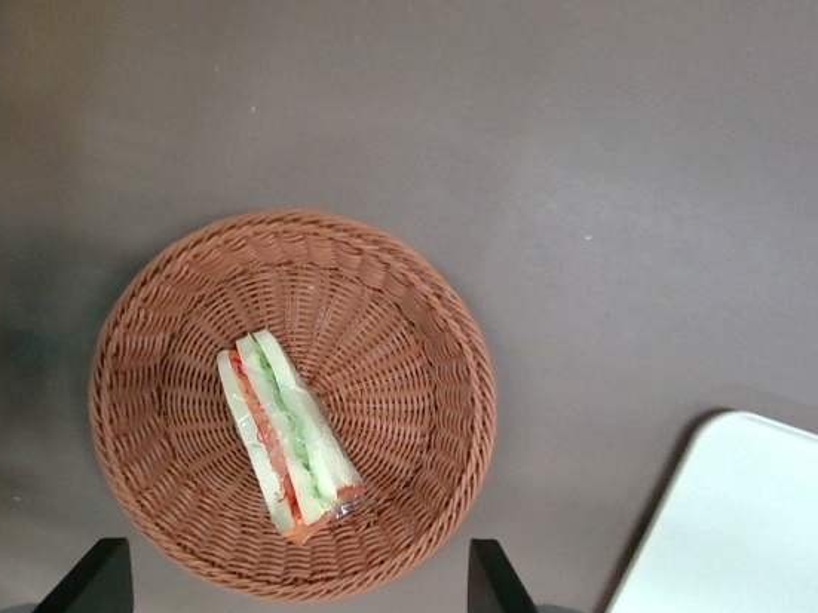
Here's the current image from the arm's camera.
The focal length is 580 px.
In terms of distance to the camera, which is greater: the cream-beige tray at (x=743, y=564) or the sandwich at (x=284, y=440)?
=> The cream-beige tray.
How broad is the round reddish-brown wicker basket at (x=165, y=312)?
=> 29.0 centimetres.
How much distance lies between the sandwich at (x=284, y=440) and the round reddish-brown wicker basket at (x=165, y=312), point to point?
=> 13.8 centimetres.
